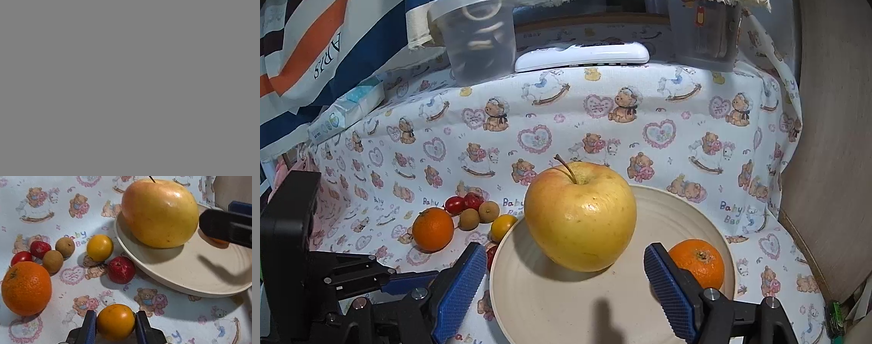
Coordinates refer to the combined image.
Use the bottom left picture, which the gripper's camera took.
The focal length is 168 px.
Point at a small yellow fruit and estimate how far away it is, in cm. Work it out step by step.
Location: (99, 247)
Edges: (93, 261), (105, 235)
Span in the image = √((105 - 93)² + (261 - 235)²) = 29 px
True span ≈ 3.1 cm
Depth = focal length · true span / span in the image = 168 · 3.1 / 29 = 18.0 cm
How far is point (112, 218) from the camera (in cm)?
23.8
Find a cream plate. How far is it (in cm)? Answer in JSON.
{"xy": [209, 269], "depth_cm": 17.3}
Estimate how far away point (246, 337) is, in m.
0.117
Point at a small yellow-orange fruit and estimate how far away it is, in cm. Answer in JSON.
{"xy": [115, 322], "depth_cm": 10.5}
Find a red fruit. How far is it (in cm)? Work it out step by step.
Location: (121, 269)
Edges: (110, 260), (131, 280)
Span in the image = √((131 - 110)² + (280 - 260)²) = 29 px
True span ≈ 2.7 cm
Depth = focal length · true span / span in the image = 168 · 2.7 / 29 = 15.6 cm
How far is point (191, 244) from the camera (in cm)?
20.0
